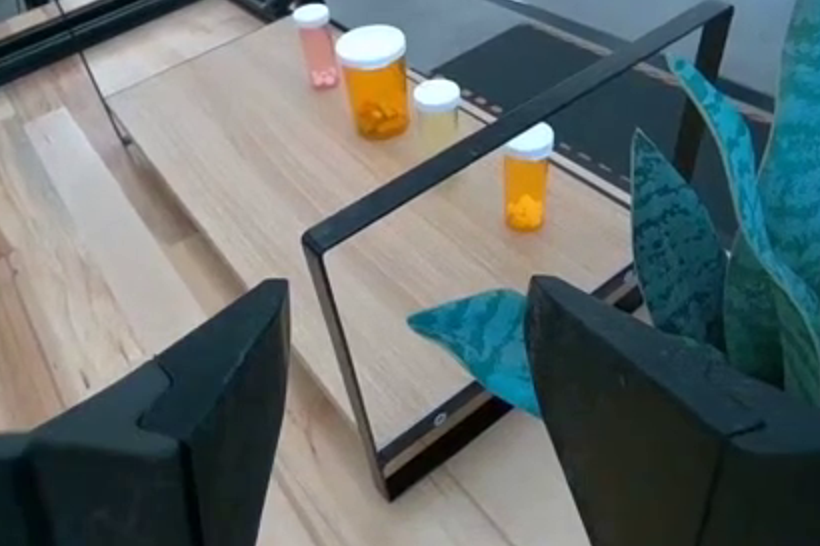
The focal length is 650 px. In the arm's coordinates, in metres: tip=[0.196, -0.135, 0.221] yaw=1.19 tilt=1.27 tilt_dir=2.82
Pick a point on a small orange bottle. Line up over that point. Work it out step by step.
Small orange bottle: pixel (527, 165)
Going straight down, the gripper lands: below the picture
Offset right in the picture: about 0.062 m
Offset up in the picture: about 0.206 m
Picture right, in the arm's axes = (cos(yaw), sin(yaw)) = (cos(1.19), sin(1.19)) = (0.372, 0.928)
Picture up, in the arm's axes = (-sin(yaw), cos(yaw)) = (-0.928, 0.372)
Move = offset right * picture right + offset up * picture up = 0.062 * (0.372, 0.928) + 0.206 * (-0.928, 0.372) = (-0.168, 0.134) m
Goal = tip + move = (0.196, -0.135) + (-0.168, 0.134) = (0.028, -0.001) m
Length of the move = sqrt((-0.168)^2 + 0.134^2) = 0.215 m
Already lined up (within 0.02 m)? 0.215 >= 0.02, so no
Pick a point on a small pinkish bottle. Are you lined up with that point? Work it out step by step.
Small pinkish bottle: pixel (313, 13)
Going straight down, the gripper lands: below the picture
Offset right in the picture: about -0.058 m
Offset up in the picture: about 0.387 m
Picture right, in the arm's axes = (cos(yaw), sin(yaw)) = (cos(1.19), sin(1.19)) = (0.372, 0.928)
Picture up, in the arm's axes = (-sin(yaw), cos(yaw)) = (-0.928, 0.372)
Move = offset right * picture right + offset up * picture up = -0.058 * (0.372, 0.928) + 0.387 * (-0.928, 0.372) = (-0.381, 0.090) m
Goal = tip + move = (0.196, -0.135) + (-0.381, 0.090) = (-0.185, -0.045) m
Length of the move = sqrt((-0.381)^2 + 0.090^2) = 0.391 m
Lined up (within 0.02 m)? 0.391 >= 0.02, so no
